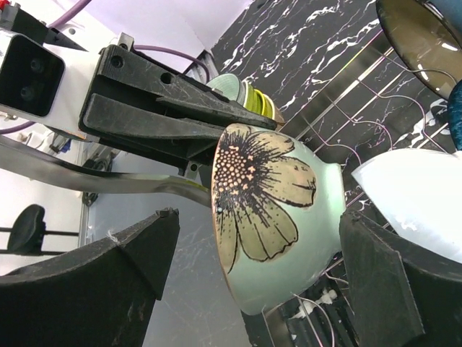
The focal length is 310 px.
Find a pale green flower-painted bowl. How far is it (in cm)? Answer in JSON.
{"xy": [278, 194], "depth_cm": 16.1}
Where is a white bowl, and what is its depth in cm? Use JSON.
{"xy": [447, 204], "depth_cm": 16.5}
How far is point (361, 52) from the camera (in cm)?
44.6
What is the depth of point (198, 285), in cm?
47.3
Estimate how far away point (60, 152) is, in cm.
125.0
